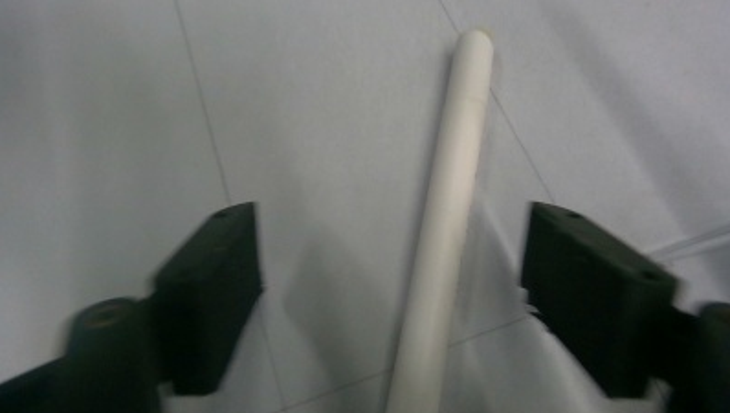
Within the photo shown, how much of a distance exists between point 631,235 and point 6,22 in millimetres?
227

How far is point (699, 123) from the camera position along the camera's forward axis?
128mm

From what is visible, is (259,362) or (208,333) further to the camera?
(259,362)

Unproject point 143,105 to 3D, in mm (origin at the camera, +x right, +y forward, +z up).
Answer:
(-75, 133, 34)

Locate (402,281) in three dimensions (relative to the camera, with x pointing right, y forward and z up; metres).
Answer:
(0.011, 0.113, -0.021)

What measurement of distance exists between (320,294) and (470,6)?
115 millimetres

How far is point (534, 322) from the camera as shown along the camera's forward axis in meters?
0.109

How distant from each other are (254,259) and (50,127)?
0.099 metres

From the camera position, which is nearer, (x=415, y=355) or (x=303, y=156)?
(x=415, y=355)

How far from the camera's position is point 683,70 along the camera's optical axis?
13.5 centimetres

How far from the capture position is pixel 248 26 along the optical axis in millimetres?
143

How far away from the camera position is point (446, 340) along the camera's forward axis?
0.103 metres

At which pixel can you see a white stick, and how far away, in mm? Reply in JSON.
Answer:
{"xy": [444, 234], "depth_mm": 108}

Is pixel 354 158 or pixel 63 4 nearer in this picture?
pixel 354 158

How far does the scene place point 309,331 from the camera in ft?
0.358

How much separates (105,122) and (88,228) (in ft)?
0.122

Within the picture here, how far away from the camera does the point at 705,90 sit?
0.435 feet

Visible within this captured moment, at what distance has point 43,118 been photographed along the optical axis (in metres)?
0.132
